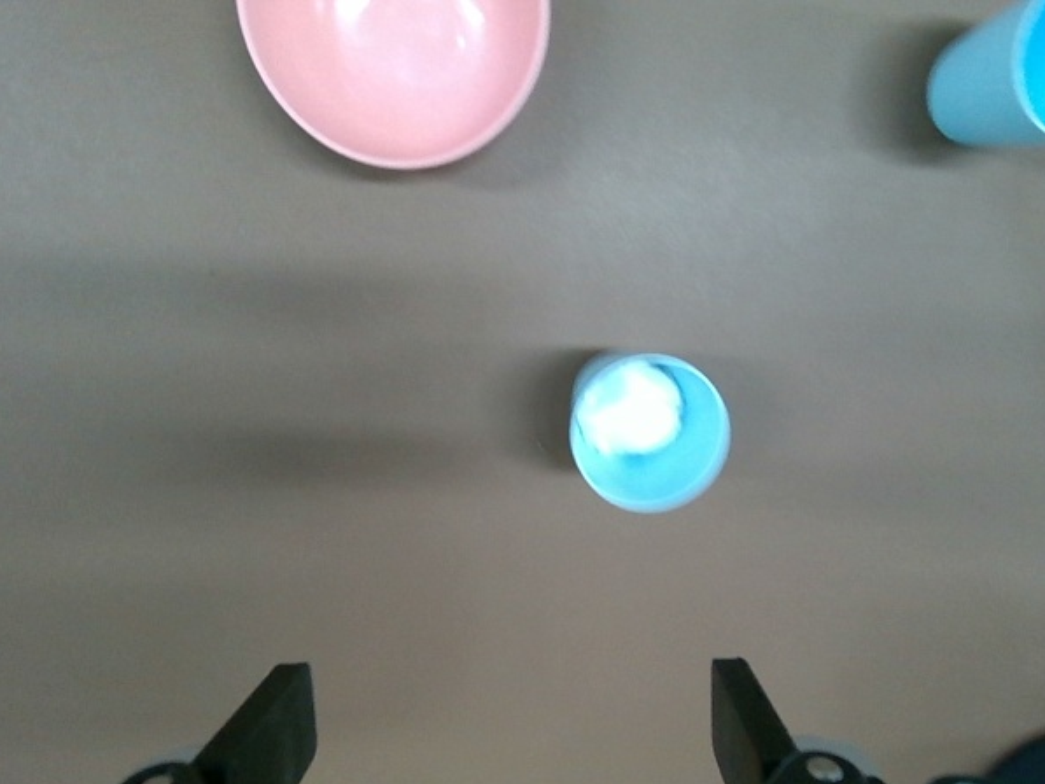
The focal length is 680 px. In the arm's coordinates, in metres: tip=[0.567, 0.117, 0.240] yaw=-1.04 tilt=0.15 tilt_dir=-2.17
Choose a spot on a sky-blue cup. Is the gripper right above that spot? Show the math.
Sky-blue cup: at (653, 482)
Where the gripper would land: (509, 421)
Error right in the picture: about 0.076 m
Error up in the picture: about -0.025 m
Picture right, in the arm's axes = (cos(yaw), sin(yaw)) = (cos(-1.04), sin(-1.04)) = (0.506, -0.862)
Picture up, in the arm's axes = (-sin(yaw), cos(yaw)) = (0.862, 0.506)
Move = error right * picture right + error up * picture up = 0.076 * (0.506, -0.862) + (-0.025) * (0.862, 0.506) = (0.017, -0.078) m
Goal = tip + move = (0.567, 0.117) + (0.017, -0.078) = (0.584, 0.039) m
Distance to move = sqrt(0.017^2 + (-0.078)^2) = 0.080 m
Lined up (within 0.02 m)? 0.080 >= 0.02, so no
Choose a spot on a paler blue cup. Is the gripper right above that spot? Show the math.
Paler blue cup: at (993, 65)
Where the gripper would land: (509, 421)
Error right in the picture: about 0.232 m
Error up in the picture: about 0.179 m
Picture right, in the arm's axes = (cos(yaw), sin(yaw)) = (cos(-1.04), sin(-1.04)) = (0.506, -0.862)
Picture up, in the arm's axes = (-sin(yaw), cos(yaw)) = (0.862, 0.506)
Move = error right * picture right + error up * picture up = 0.232 * (0.506, -0.862) + 0.179 * (0.862, 0.506) = (0.272, -0.109) m
Goal = tip + move = (0.567, 0.117) + (0.272, -0.109) = (0.839, 0.008) m
Distance to move = sqrt(0.272^2 + (-0.109)^2) = 0.293 m
Lined up (within 0.02 m)? 0.293 >= 0.02, so no
